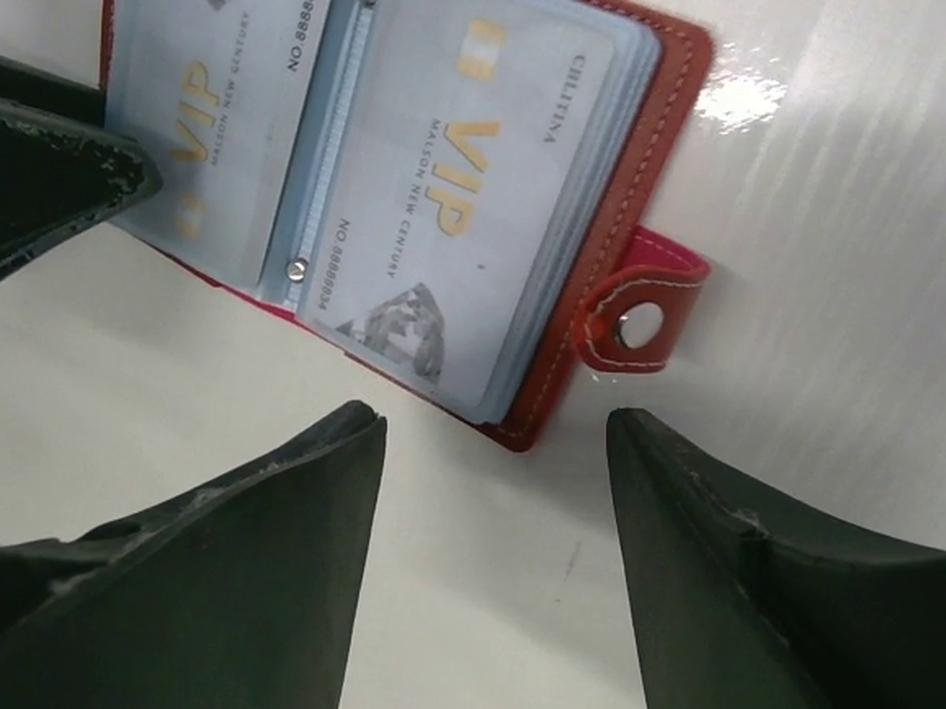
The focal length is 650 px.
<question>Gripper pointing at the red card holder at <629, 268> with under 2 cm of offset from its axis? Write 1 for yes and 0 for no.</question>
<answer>0</answer>
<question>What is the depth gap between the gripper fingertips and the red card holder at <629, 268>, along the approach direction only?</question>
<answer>0.016 m.</answer>
